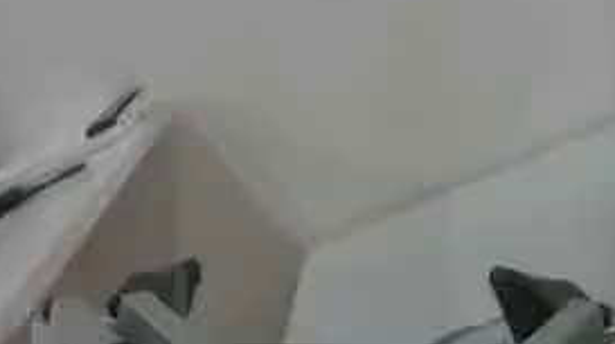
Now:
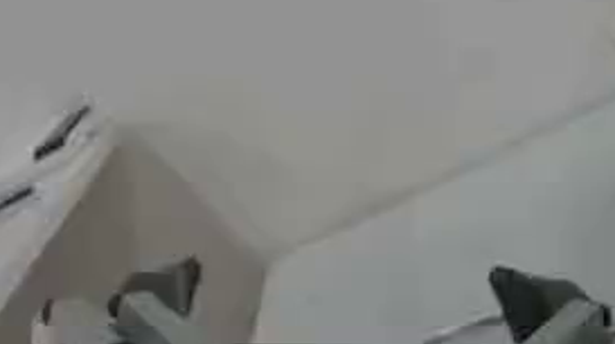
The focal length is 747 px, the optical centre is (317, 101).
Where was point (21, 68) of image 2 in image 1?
[77, 49]
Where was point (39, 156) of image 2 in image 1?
[91, 134]
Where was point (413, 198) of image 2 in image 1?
[451, 192]
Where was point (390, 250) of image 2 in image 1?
[427, 241]
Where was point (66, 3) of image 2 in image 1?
out of view
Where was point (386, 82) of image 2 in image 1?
[430, 76]
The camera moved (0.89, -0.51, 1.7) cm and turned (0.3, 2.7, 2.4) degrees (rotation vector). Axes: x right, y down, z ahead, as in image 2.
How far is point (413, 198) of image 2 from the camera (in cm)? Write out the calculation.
Same point in image 1: (451, 192)
Lens distortion: small
Corrected for the turn = (451, 192) rotated by (-0.3, -2.7, -2.4) degrees = (419, 190)
Shift in y = 190 - 198 = -8 px, too small to triangulate
Depth by eye ~ 71.8 cm
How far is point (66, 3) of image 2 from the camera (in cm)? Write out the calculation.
Same point in image 1: out of view, so can't triangulate
Depth by eye ~ 69.1 cm
